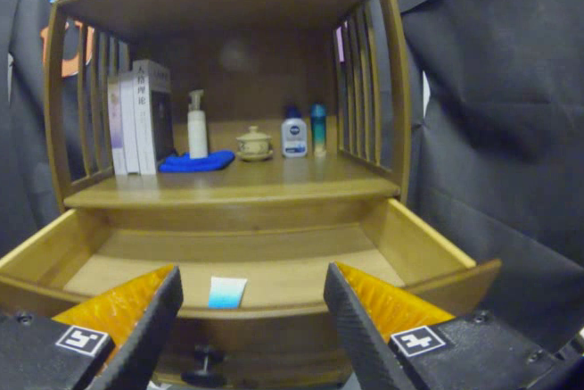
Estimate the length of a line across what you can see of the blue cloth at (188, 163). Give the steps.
Actual span ≈ 16.8 cm
Edge pixels: (158, 167), (234, 158)
Apparent span = √((234 − 158)² + (167 − 158)²) = 77 px
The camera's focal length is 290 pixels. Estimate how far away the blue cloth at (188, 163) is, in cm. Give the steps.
Distance = focal length × actual span ÷ apparent span = 290 × 16.8 ÷ 77 = 63.3 cm
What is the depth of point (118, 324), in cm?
7.9
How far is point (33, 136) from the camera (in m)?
1.00
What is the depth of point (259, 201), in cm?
39.2
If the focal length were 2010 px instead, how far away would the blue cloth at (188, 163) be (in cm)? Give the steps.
Distance = focal length × actual span ÷ apparent span = 2010 × 16.8 ÷ 77 = 438.5 cm
